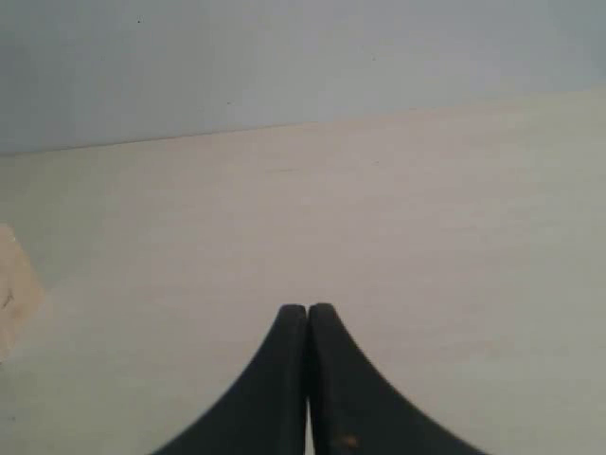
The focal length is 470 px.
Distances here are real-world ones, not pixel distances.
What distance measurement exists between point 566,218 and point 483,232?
8.2cm

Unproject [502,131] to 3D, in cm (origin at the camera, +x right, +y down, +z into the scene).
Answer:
(26.5, -10.2, 62.0)

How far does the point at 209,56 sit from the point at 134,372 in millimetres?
442

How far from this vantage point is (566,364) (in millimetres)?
320

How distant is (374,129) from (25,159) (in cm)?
52.4

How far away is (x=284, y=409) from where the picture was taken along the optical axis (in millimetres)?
72

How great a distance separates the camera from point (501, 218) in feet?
1.516

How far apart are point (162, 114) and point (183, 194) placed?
182 millimetres

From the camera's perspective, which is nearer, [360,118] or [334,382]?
[334,382]

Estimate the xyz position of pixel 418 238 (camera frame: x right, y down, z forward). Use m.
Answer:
(0.113, 0.029, 0.451)

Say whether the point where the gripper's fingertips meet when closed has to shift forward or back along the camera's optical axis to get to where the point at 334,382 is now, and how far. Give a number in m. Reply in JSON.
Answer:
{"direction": "back", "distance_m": 0.040}

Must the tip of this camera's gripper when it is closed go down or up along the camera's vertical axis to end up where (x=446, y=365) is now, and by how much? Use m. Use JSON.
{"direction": "down", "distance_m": 0.076}

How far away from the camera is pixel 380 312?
14.83 inches

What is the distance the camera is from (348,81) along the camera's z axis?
26.18 inches

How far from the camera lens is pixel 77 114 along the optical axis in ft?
2.265

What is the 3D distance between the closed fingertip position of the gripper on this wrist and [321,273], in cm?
30.5

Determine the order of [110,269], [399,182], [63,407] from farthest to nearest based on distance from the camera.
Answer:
[399,182], [110,269], [63,407]

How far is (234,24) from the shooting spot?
24.44 inches

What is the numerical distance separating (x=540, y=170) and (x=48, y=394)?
521 millimetres

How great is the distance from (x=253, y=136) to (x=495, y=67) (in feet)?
1.172

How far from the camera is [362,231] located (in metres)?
0.469

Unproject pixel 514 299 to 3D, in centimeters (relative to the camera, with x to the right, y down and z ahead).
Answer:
(16.9, 7.2, 37.4)

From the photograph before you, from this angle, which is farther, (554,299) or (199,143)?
(199,143)

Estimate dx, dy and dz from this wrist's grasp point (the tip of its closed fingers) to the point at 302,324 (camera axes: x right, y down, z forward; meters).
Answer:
(-0.001, -0.008, -0.017)

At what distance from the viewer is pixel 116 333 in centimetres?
38.8

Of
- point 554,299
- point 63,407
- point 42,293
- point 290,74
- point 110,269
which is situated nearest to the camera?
point 63,407
